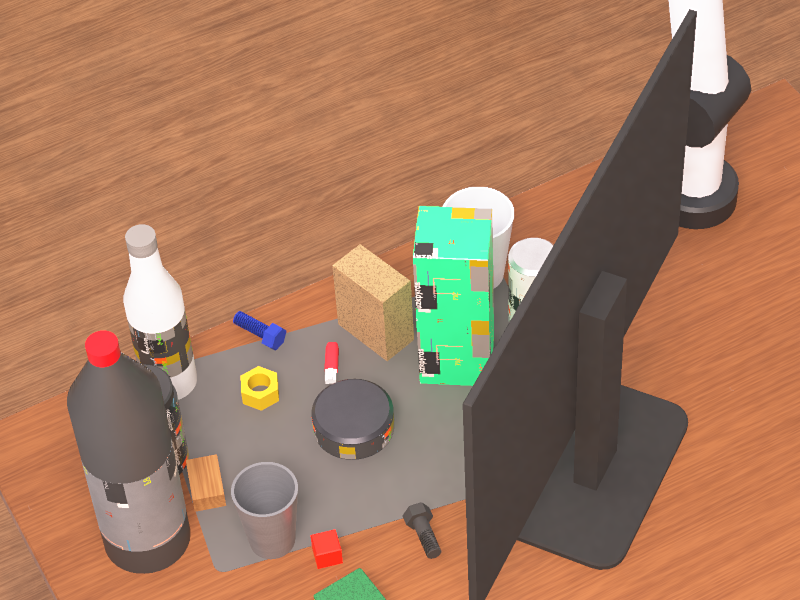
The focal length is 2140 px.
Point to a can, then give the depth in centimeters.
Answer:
[353, 419], 220.4 centimeters

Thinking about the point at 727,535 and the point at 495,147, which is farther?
the point at 495,147

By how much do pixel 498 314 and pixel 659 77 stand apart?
44.2 cm

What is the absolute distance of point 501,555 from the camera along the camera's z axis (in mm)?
1992

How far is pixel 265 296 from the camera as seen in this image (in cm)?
336.3

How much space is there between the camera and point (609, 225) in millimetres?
1974

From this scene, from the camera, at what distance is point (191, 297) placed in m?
3.37

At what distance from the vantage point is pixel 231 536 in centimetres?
215.9

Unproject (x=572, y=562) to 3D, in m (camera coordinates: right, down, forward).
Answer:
(0.171, 0.260, 2.123)

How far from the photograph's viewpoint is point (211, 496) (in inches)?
85.32

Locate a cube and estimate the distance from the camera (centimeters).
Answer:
(326, 549), 211.4 centimeters

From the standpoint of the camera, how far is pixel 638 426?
2214 millimetres

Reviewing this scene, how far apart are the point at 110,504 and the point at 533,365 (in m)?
0.45

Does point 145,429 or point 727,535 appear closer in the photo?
point 145,429

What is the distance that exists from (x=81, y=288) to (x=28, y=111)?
0.42 metres

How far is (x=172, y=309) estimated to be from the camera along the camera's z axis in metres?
2.17

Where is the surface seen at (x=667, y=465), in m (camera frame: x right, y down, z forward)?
(0.273, 0.169, 2.182)

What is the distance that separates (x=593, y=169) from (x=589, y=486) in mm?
455
